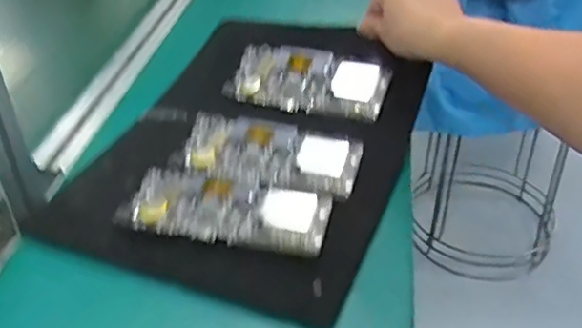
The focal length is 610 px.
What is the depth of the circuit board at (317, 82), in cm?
59.2
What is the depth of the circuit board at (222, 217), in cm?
47.1
